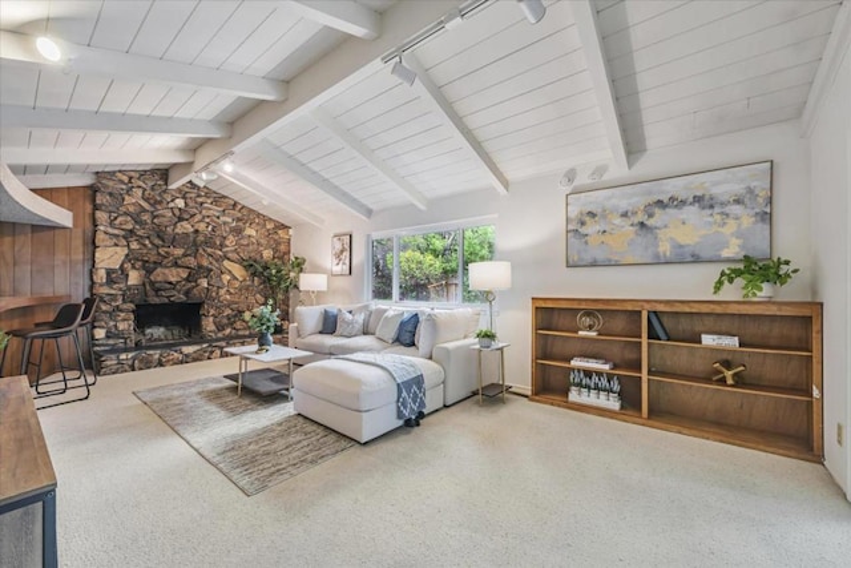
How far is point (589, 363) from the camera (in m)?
3.500
